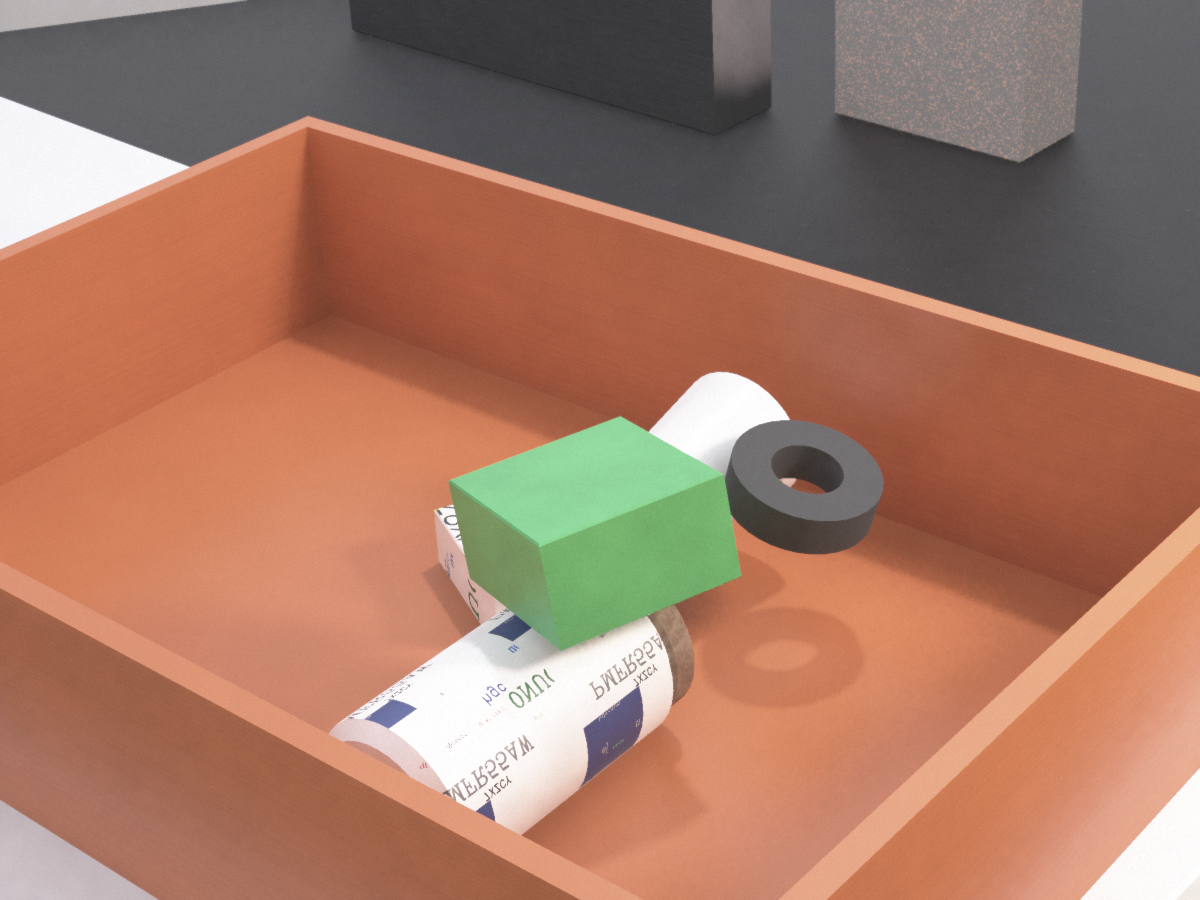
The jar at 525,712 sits 32.2 inches from the camera.
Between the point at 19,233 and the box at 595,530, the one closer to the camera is the box at 595,530.
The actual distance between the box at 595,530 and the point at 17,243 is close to 16.6 inches.
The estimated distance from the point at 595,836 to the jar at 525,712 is 2.7 inches.
